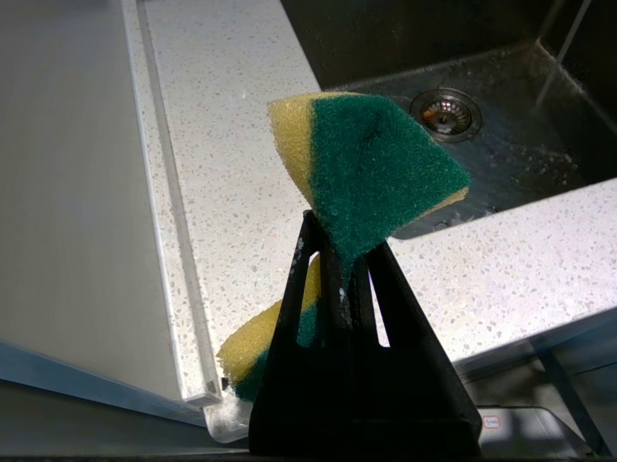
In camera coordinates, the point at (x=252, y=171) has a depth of 33.8 cm.
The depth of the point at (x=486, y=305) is 30.5 cm.
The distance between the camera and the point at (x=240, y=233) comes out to 31.7 cm.
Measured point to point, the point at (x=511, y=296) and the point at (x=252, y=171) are 21.8 cm apart.
